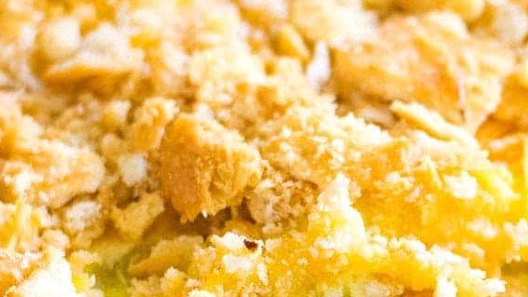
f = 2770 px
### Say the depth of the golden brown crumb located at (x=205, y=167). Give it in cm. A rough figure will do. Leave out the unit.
43

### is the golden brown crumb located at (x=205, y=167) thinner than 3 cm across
Yes

